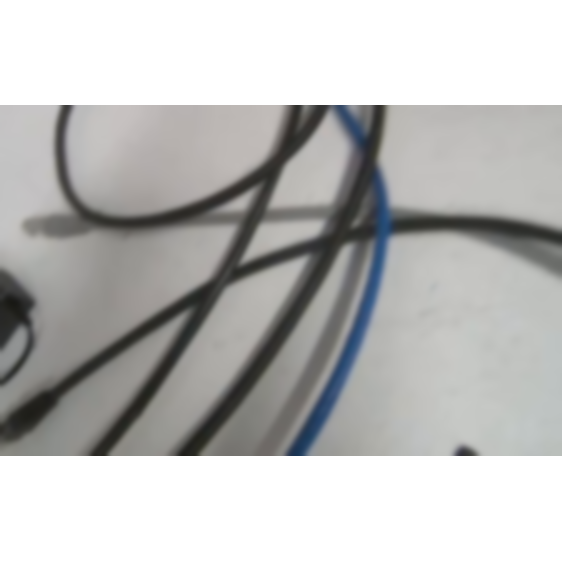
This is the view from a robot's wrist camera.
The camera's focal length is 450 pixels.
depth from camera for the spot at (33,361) ~25.0 cm
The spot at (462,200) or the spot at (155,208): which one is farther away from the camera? the spot at (155,208)
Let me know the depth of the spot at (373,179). ~22.1 cm
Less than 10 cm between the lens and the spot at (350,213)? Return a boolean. false
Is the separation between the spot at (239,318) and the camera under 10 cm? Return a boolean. false
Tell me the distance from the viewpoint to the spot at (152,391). ~22.2 cm
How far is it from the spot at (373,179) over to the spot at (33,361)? ~20.6 cm
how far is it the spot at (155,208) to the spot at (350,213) ~11.3 cm
